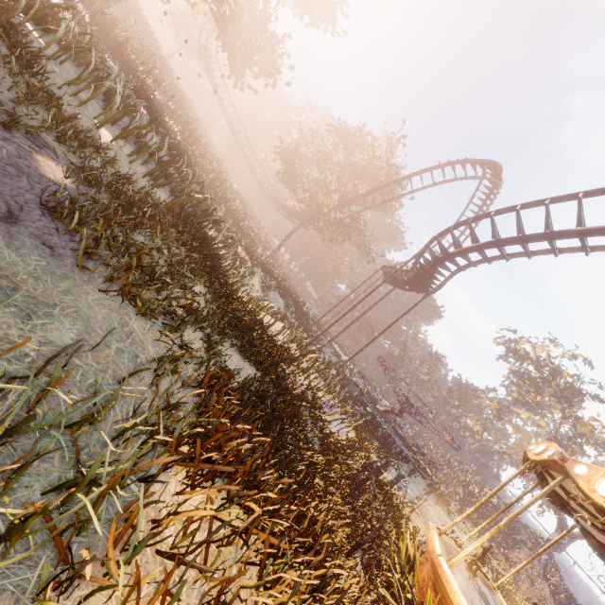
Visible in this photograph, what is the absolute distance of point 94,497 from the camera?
1.51 meters

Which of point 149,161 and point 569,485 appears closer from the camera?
point 569,485

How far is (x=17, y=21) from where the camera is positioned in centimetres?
634

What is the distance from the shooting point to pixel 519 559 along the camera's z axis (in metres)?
37.0

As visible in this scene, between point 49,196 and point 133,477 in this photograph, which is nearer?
point 133,477

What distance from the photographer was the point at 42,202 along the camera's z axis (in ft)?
11.0

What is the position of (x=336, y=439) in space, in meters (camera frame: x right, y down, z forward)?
(1.28, 5.20, 11.52)

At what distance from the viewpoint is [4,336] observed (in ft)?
6.40

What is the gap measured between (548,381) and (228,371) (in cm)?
5196

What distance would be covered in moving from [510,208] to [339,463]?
12063 millimetres

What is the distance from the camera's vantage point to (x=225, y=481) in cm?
303

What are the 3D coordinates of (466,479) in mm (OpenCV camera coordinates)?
(25296, 27338, 46656)

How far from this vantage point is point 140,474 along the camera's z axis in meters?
2.11

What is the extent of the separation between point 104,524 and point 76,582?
290 millimetres

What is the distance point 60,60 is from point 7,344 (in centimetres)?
931

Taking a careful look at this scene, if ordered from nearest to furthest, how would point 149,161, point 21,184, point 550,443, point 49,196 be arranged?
point 21,184 < point 49,196 < point 550,443 < point 149,161

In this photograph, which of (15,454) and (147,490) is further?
(147,490)

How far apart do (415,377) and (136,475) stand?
278ft

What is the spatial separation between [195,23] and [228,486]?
202ft

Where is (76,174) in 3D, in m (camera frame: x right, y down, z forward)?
(-3.54, -2.00, 4.73)

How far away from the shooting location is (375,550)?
827cm

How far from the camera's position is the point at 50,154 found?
4414 millimetres

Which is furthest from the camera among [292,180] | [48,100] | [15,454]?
[292,180]
